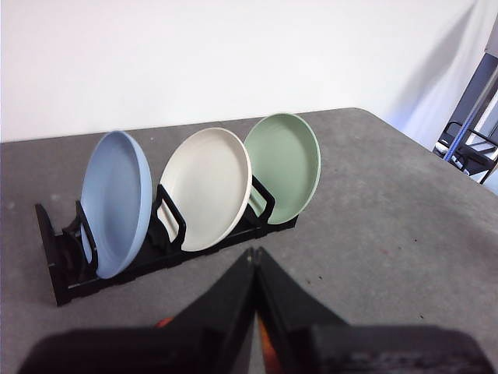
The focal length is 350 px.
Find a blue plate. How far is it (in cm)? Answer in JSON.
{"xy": [117, 194], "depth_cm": 51.9}
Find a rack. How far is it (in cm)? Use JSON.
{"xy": [73, 276], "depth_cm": 48.3}
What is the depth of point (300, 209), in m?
0.573
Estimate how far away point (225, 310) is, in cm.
8.5
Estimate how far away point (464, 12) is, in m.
1.210
